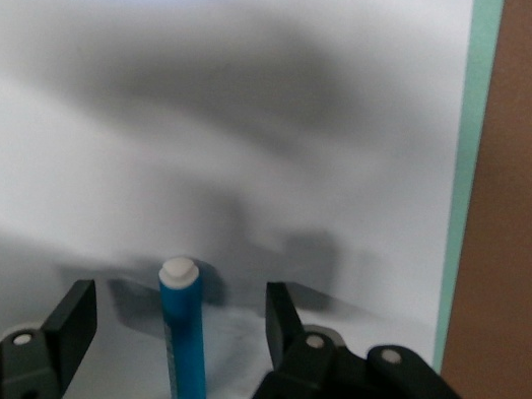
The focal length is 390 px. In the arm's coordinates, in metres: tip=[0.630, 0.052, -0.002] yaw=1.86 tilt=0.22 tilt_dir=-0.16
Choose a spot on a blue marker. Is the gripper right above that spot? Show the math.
Blue marker: pixel (183, 332)
Going straight down, the gripper lands at: (183, 300)
Error right in the image ≈ 0.002 m
Error up in the image ≈ -0.004 m
Image right, in the arm's axes = (cos(yaw), sin(yaw)) = (cos(1.86), sin(1.86)) = (-0.285, 0.958)
Image up, in the arm's axes = (-sin(yaw), cos(yaw)) = (-0.958, -0.285)
Move = error right × image right + error up × image up = 0.002 × (-0.285, 0.958) + (-0.004) × (-0.958, -0.285) = (0.003, 0.003) m
Target = tip + move = (0.630, 0.052) + (0.003, 0.003) = (0.633, 0.055) m
Distance to move = √(0.003² + 0.003²) = 0.004 m
Lined up (within 0.02 m)? 0.004 < 0.02, so yes
